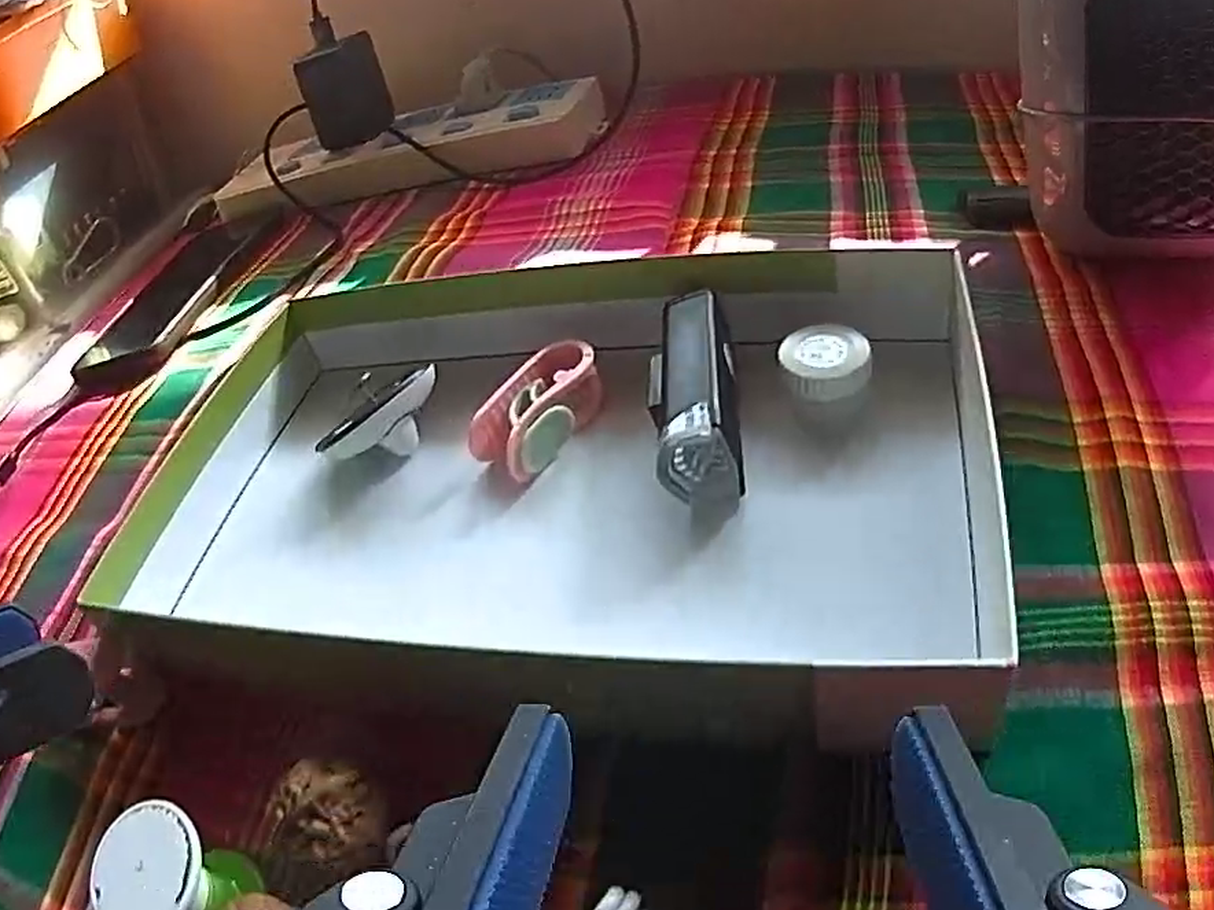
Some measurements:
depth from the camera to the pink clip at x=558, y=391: 9.6 in
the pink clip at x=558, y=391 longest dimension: 1.8 in
